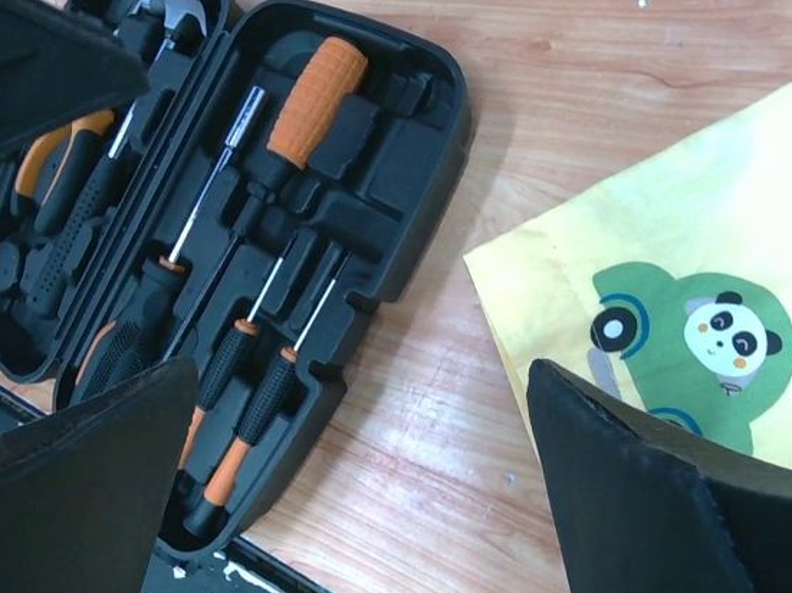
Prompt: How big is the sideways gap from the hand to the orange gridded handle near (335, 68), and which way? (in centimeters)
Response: left: 1.6 centimeters

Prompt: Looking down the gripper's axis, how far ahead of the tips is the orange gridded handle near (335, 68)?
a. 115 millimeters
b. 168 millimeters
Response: b

